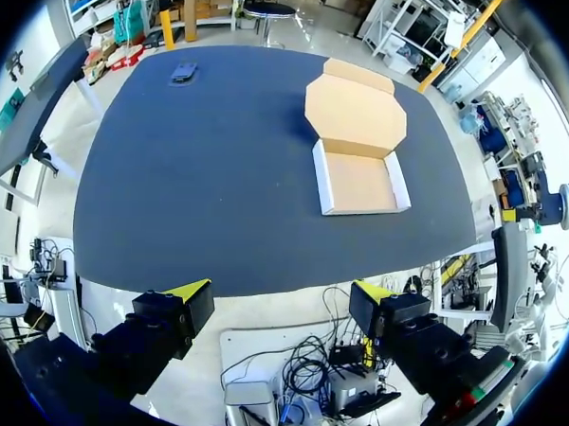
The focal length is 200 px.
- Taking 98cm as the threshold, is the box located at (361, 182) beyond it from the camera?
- No
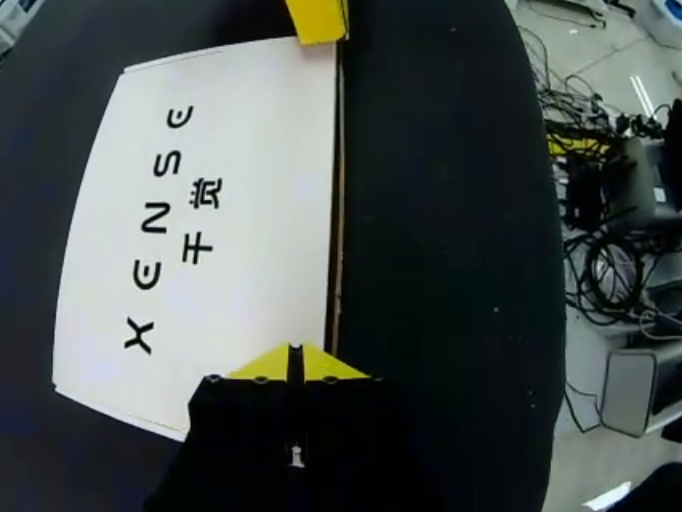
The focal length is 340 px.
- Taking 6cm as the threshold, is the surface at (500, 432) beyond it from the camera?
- Yes
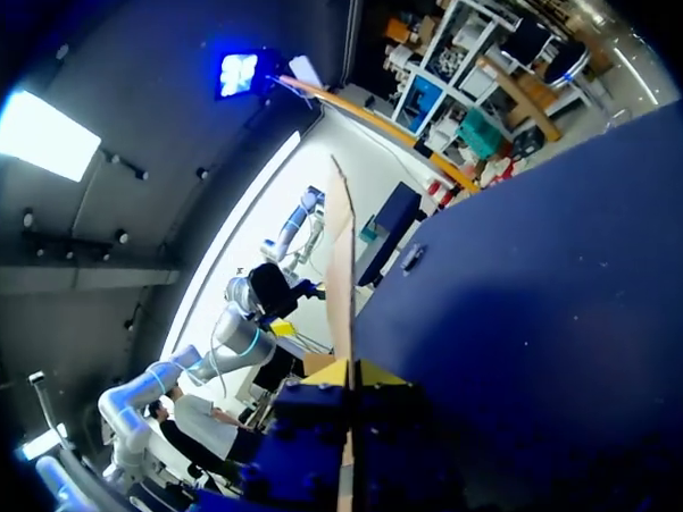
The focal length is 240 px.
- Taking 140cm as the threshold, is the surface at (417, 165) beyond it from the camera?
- Yes
